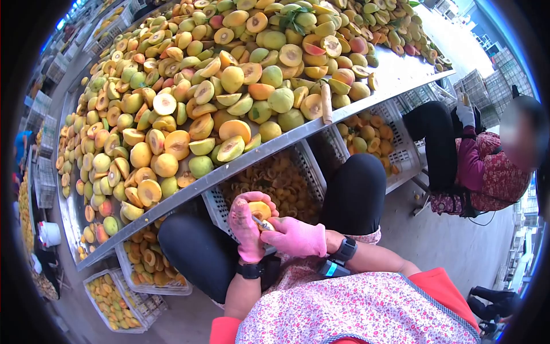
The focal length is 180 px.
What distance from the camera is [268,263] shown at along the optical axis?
0.363m

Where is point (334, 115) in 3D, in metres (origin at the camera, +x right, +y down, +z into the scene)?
(0.122, -0.144, 0.380)

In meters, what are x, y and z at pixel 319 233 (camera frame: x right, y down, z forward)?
(0.071, 0.106, 0.315)

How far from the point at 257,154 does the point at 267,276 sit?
0.925 ft

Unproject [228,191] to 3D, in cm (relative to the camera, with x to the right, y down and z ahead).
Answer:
(-21.0, 5.8, 68.0)

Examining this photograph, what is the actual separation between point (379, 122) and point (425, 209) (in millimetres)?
664

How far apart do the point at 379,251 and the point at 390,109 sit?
0.624 metres

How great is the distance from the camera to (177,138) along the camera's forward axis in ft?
1.134

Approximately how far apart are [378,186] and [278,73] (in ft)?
1.122

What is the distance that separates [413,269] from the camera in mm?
255

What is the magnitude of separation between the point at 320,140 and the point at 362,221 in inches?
17.35

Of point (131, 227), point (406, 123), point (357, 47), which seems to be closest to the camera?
point (131, 227)

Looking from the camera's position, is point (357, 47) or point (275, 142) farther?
point (357, 47)

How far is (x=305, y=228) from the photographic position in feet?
1.094

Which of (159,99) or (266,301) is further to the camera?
(159,99)

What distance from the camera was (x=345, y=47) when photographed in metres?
0.428

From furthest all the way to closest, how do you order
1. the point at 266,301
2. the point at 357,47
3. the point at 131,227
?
the point at 357,47, the point at 131,227, the point at 266,301

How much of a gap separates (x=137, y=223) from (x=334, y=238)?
1.448 feet

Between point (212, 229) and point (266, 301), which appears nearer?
point (266, 301)

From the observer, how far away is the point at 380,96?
402mm

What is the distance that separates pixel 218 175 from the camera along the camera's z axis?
1.112 feet

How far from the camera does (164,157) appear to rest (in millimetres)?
331

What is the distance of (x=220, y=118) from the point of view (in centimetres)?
38.1
